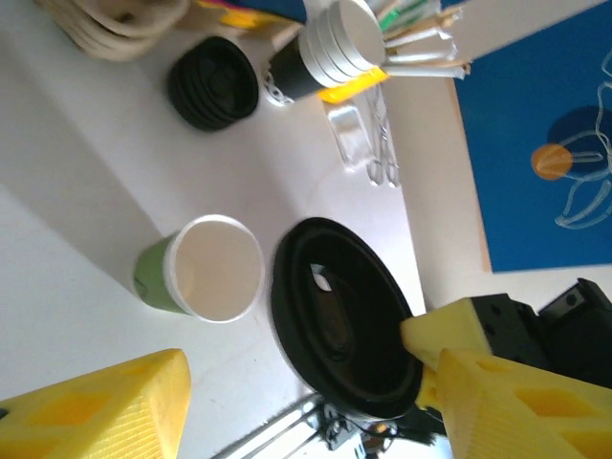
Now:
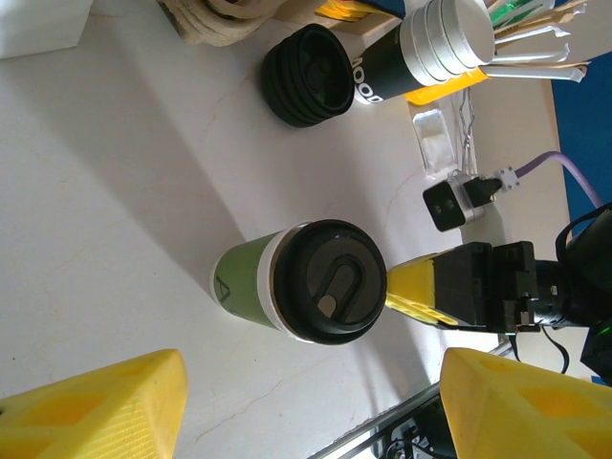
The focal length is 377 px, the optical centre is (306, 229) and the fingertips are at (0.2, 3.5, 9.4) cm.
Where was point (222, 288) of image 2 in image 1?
[141, 287]
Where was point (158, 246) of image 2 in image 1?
[74, 251]
